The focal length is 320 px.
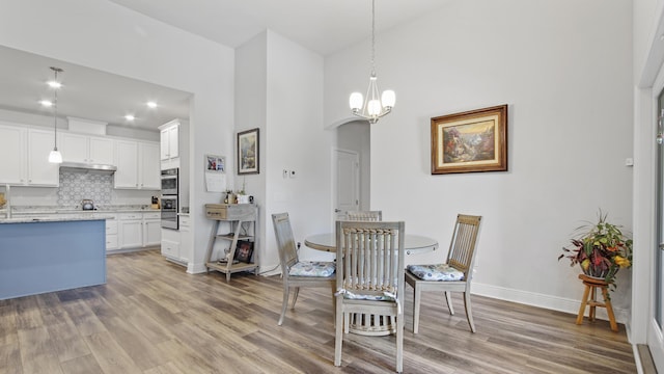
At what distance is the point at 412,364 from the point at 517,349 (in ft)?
2.71

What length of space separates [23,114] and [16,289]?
427cm

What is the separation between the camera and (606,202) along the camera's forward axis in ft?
9.41

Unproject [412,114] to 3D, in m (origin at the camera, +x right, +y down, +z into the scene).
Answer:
(1.05, -0.94, 4.14)

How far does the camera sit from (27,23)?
3.29 m

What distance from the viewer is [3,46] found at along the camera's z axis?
10.5 ft

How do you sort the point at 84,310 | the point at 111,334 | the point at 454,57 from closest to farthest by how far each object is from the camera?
the point at 111,334 < the point at 84,310 < the point at 454,57

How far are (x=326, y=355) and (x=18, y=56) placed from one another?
4395 millimetres

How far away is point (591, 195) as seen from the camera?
2.93 m

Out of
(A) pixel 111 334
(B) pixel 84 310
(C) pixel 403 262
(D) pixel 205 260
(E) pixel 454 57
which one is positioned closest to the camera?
(C) pixel 403 262

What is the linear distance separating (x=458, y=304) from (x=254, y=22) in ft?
14.2

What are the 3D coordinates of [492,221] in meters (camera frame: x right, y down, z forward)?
(1.76, 0.38, 3.49)

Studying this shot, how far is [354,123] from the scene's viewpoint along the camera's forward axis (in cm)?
626

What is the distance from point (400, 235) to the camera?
2.08 meters

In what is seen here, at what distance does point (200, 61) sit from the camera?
4711 millimetres

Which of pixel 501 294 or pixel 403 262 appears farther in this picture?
pixel 501 294

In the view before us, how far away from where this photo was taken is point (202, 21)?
4.28 m

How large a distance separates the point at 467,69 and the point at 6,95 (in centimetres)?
690

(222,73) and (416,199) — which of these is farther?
(222,73)

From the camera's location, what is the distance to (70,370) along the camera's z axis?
2059 mm

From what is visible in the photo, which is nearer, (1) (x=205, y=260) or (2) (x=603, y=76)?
(2) (x=603, y=76)

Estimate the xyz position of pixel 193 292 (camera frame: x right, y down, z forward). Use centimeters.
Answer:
(-163, 124, 374)

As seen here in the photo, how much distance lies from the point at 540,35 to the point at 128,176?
7.60 m
